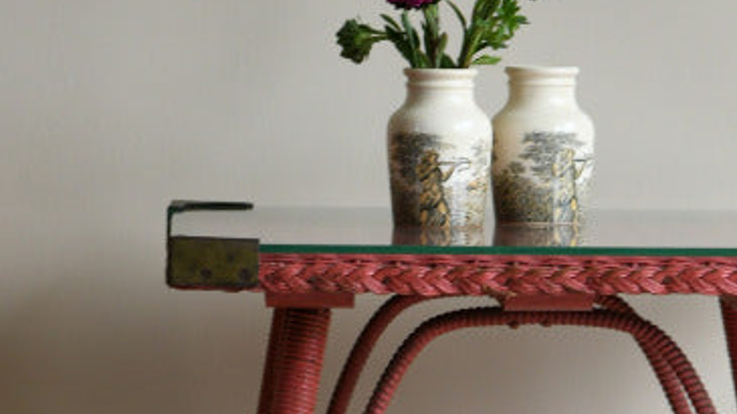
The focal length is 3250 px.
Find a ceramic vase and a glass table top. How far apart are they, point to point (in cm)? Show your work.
Ceramic vase: at (439, 158), depth ≈ 198.9 cm
Glass table top: at (600, 233), depth ≈ 203.8 cm
Gap in the image plane ≈ 11.0 cm
Depth gap = 203.8 − 198.9 = 4.9 cm
Distance = √(gap in the image plane² + depth gap²) = √(11.0² + 4.9²) = 12.0 cm
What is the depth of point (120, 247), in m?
2.278
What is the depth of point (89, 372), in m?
2.279
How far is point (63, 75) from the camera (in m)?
2.270
